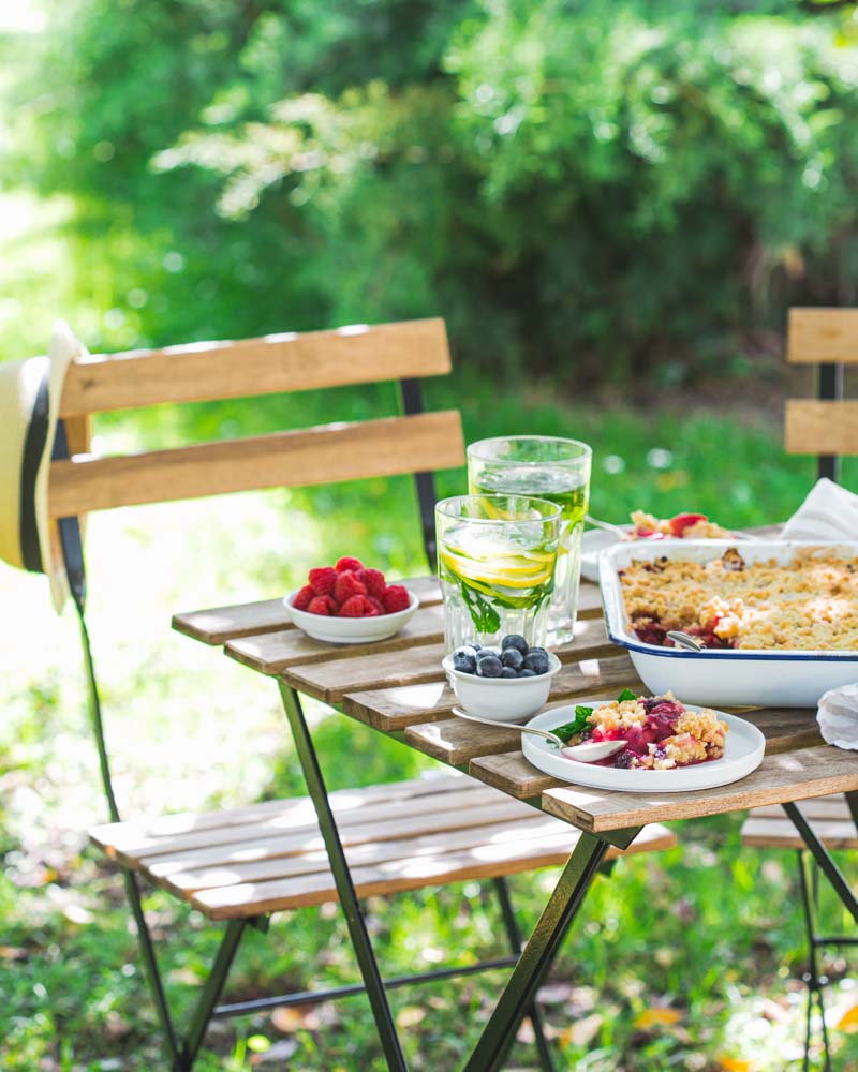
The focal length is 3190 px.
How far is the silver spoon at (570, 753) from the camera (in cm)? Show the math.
Edges: (453, 714), (623, 747)
True size parallel to the image plane ~ 11.5 cm
Apparent size = sqrt((623 - 453)**2 + (747 - 714)**2) = 173 px
Distance from the camera = focal length * true size / apparent size = 3190 * 11.5 / 173 = 212.1 cm
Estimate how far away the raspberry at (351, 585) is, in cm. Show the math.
Edges: (333, 596), (364, 585)
True size parallel to the image plane ~ 2.5 cm
Apparent size = sqrt((364 - 333)**2 + (596 - 585)**2) = 33 px
Distance from the camera = focal length * true size / apparent size = 3190 * 2.5 / 33 = 241.7 cm
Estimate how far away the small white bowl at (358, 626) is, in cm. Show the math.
Edges: (283, 606), (418, 605)
True size parallel to the image plane ~ 10.0 cm
Apparent size = sqrt((418 - 283)**2 + (606 - 605)**2) = 135 px
Distance from the camera = focal length * true size / apparent size = 3190 * 10.0 / 135 = 236.3 cm
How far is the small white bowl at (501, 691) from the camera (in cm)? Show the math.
Edges: (443, 667), (560, 665)
True size parallel to the image plane ~ 8.1 cm
Apparent size = sqrt((560 - 443)**2 + (667 - 665)**2) = 117 px
Distance from the camera = focal length * true size / apparent size = 3190 * 8.1 / 117 = 220.8 cm
